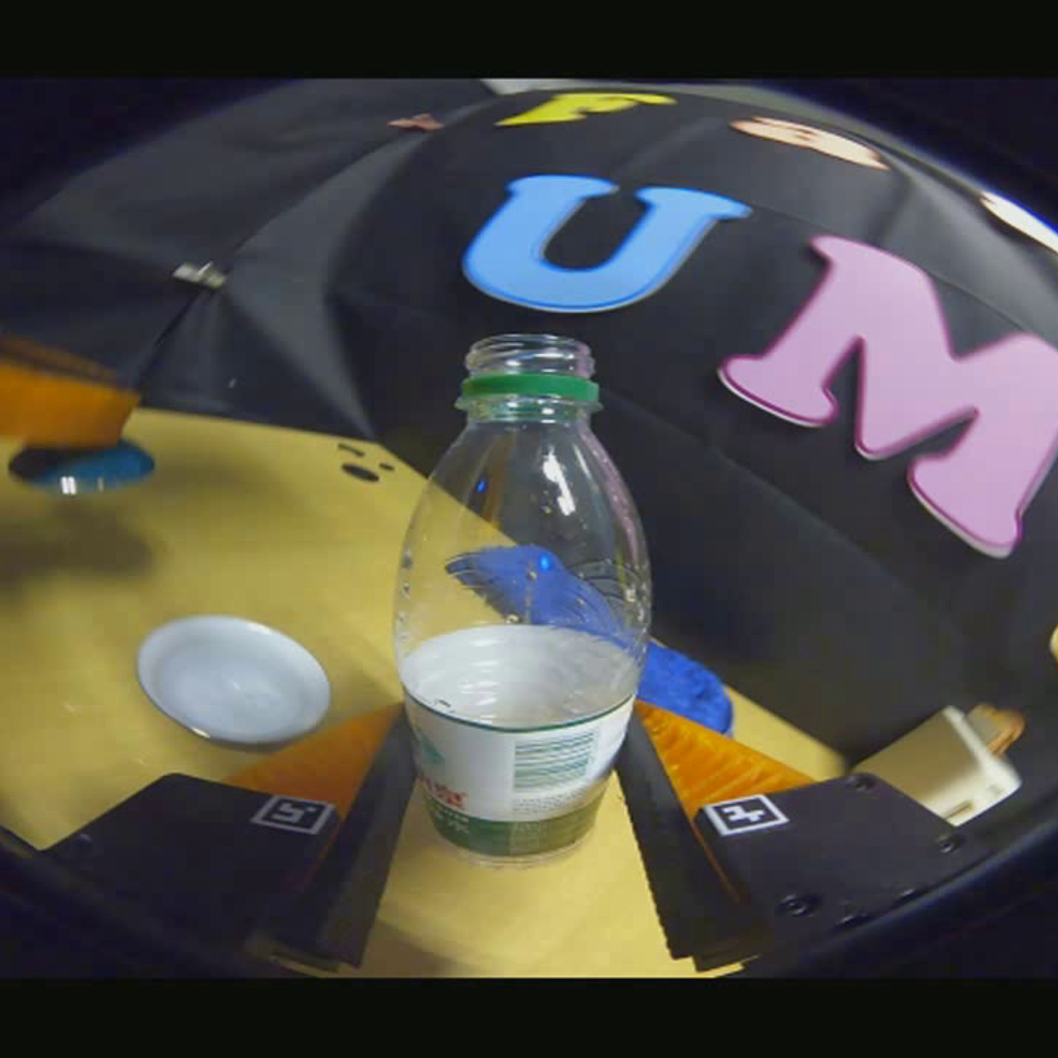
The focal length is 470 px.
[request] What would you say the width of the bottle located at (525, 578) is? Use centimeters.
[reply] 6.1
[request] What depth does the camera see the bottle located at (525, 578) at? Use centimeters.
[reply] 9.8
